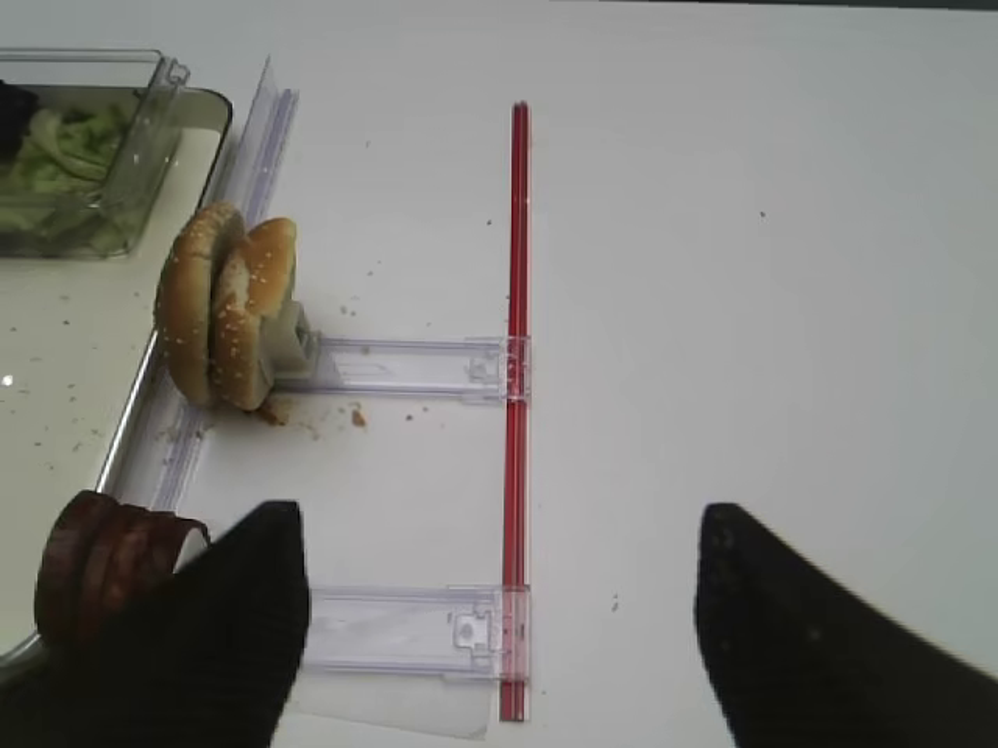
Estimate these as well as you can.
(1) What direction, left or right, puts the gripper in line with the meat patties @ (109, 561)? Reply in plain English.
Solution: For alignment with the meat patties @ (109, 561), the direction of travel is left.
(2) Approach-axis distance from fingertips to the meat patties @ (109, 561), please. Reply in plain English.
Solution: The fingertips would come level with the meat patties @ (109, 561) after a forward move of 132 millimetres.
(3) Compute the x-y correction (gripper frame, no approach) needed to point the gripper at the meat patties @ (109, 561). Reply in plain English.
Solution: The alignment correction needed for the meat patties @ (109, 561) in gripper coordinates is 141 millimetres to the left and 99 millimetres down.
